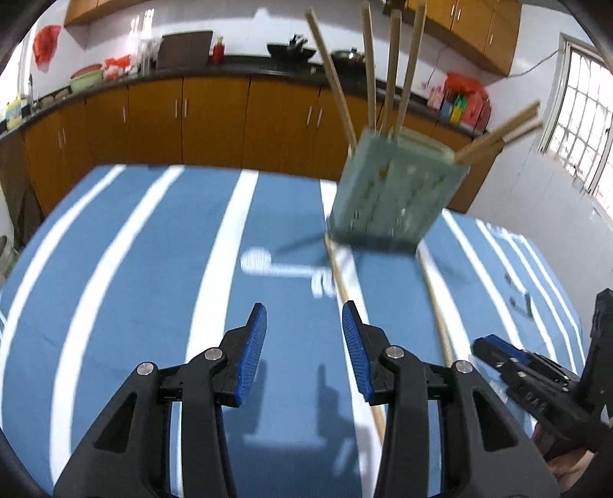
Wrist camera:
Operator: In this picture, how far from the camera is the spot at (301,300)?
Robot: about 8.7 inches
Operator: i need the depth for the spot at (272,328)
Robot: about 7.6 inches
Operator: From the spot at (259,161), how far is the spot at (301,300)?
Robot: about 51.1 inches
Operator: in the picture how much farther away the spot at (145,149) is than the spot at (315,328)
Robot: about 36.6 inches
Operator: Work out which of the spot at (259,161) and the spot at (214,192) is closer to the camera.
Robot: the spot at (214,192)
